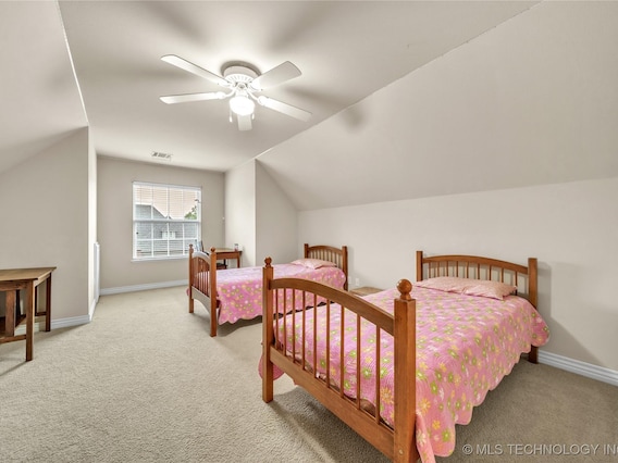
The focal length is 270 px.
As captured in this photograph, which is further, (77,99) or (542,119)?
(77,99)

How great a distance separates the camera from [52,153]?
3.33 m

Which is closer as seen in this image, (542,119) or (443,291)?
(542,119)

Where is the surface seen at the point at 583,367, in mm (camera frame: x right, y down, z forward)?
(2351, 1165, 2280)

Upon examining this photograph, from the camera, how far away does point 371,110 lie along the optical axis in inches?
108

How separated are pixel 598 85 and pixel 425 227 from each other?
192 cm

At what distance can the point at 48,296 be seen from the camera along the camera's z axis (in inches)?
129

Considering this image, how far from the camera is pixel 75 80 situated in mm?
2408

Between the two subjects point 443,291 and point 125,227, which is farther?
point 125,227

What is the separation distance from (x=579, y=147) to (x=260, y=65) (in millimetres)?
2612

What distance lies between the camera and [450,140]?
8.59 ft

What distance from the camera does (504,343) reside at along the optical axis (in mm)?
1904

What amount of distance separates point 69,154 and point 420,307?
4.35m

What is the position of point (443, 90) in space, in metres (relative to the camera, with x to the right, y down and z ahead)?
(1.12, -1.17, 2.23)

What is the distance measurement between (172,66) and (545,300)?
3.83m

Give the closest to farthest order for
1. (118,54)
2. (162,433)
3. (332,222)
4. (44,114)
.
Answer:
1. (162,433)
2. (118,54)
3. (44,114)
4. (332,222)

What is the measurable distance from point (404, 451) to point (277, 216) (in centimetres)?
432

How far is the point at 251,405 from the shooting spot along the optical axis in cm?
193

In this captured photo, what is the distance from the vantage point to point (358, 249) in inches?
166

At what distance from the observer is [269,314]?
1.98 m

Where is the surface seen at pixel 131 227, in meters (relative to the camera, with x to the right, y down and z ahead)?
(-3.40, -0.08, 5.26)

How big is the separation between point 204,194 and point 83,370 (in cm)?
408

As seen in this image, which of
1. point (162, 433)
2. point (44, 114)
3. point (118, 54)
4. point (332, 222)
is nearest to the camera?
point (162, 433)
